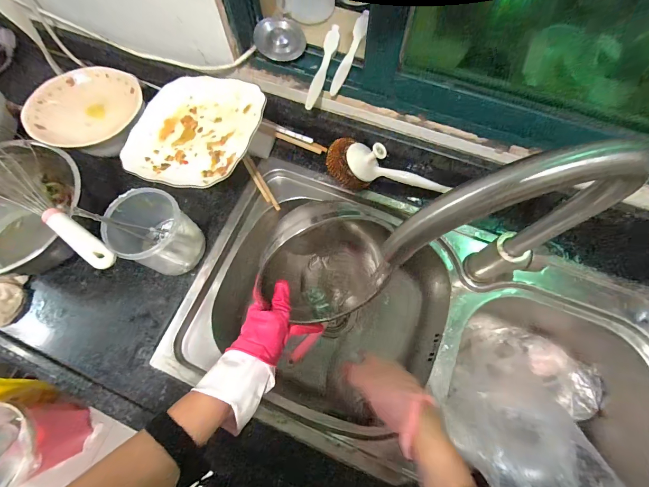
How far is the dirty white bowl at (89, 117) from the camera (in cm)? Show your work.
Opposite edges: (21, 109), (143, 109)
Actual size: about 19.9 cm
Size in pixels = 143 - 21 = 122 px
Focal length: about 310 px
Distance from the camera = focal length * actual size / size in pixels = 310 * 19.9 / 122 = 50.6 cm
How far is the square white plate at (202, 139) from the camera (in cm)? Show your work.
Opposite edges: (130, 131), (256, 131)
Actual size: about 19.2 cm
Size in pixels = 256 - 130 = 126 px
Distance from the camera = focal length * actual size / size in pixels = 310 * 19.2 / 126 = 47.2 cm
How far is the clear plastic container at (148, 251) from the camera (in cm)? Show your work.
Opposite edges: (105, 211), (205, 249)
Actual size: about 15.7 cm
Size in pixels = sqrt((205 - 105)^2 + (249 - 211)^2) = 107 px
Distance from the camera = focal length * actual size / size in pixels = 310 * 15.7 / 107 = 45.5 cm
